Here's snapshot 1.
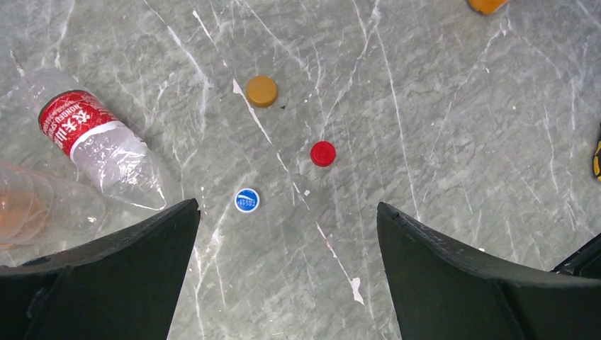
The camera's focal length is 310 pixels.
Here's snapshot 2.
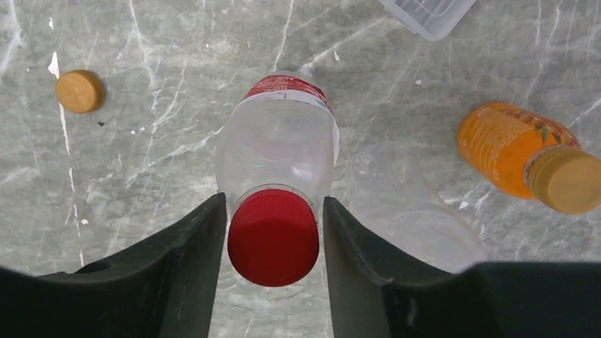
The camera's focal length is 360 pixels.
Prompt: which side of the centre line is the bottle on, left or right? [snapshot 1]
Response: Left

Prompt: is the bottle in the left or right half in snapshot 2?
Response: Right

